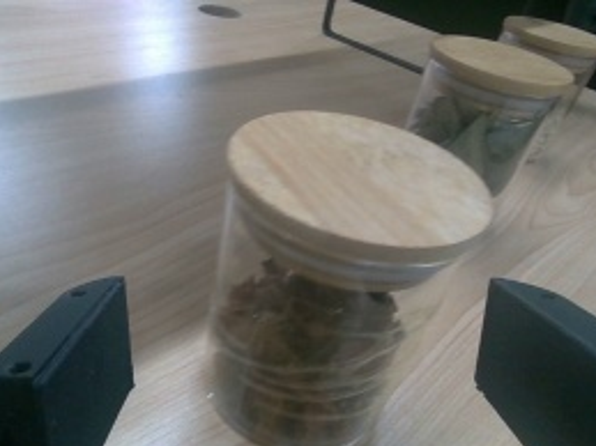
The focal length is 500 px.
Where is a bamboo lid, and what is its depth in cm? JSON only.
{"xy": [493, 65], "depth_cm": 22.7}
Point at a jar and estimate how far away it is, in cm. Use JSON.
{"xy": [357, 208], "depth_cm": 11.1}
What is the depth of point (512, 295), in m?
0.09
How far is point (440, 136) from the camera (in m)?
0.25
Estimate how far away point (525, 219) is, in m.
0.30
